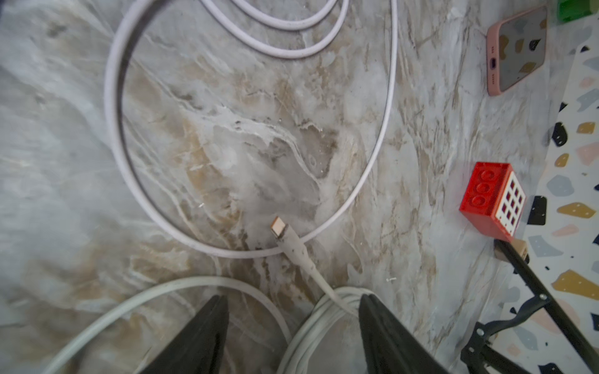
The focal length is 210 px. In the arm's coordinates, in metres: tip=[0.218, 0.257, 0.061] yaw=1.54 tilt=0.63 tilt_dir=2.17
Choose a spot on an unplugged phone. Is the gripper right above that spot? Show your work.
Unplugged phone: pixel (516, 36)
Where the gripper would land: (259, 260)
Offset right in the image ≈ 0.319 m
Offset up in the image ≈ 0.201 m
Image right, in the arm's axes = (cos(yaw), sin(yaw)) = (cos(1.54), sin(1.54)) = (0.031, 1.000)
Image up, in the arm's axes = (-sin(yaw), cos(yaw)) = (-1.000, 0.031)
Move = offset right × image right + offset up × image up = 0.319 × (0.031, 1.000) + 0.201 × (-1.000, 0.031) = (-0.191, 0.325) m
New position = tip + move = (0.218, 0.257) + (-0.191, 0.325) = (0.027, 0.582) m
Length of the move = √((-0.191)² + 0.325²) = 0.377 m
Lined up (within 0.02 m)? 0.377 ≥ 0.02, so no
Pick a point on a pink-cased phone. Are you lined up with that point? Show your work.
Pink-cased phone: pixel (494, 61)
Where the gripper would land: (259, 260)
Offset right in the image ≈ 0.277 m
Offset up in the image ≈ 0.168 m
Image right, in the arm's axes = (cos(yaw), sin(yaw)) = (cos(1.54), sin(1.54)) = (0.031, 1.000)
Image up, in the arm's axes = (-sin(yaw), cos(yaw)) = (-1.000, 0.031)
Move = offset right × image right + offset up × image up = 0.277 × (0.031, 1.000) + 0.168 × (-1.000, 0.031) = (-0.159, 0.282) m
New position = tip + move = (0.218, 0.257) + (-0.159, 0.282) = (0.059, 0.539) m
Length of the move = √((-0.159)² + 0.282²) = 0.324 m
Lined up (within 0.02 m)? 0.324 ≥ 0.02, so no
